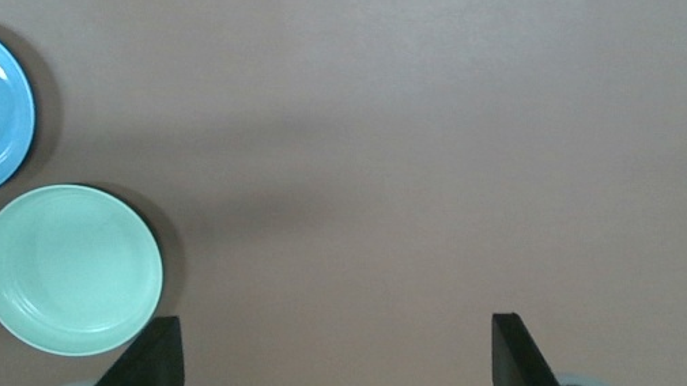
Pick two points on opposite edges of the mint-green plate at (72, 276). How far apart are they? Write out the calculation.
Real size ≈ 20.1 cm
Edges: (10, 331), (131, 210)
Apparent size = √((131 − 10)² + (331 − 210)²) = 171 px
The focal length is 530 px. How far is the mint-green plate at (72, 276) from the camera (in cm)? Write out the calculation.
Depth = focal length × real size / apparent size = 530 × 20.1 / 171 = 62.3 cm
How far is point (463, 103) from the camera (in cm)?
58.7
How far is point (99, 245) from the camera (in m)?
0.592
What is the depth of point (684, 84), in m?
0.591
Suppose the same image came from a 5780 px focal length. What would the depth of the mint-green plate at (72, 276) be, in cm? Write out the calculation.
Depth = focal length × real size / apparent size = 5780 × 20.1 / 171 = 679.4 cm
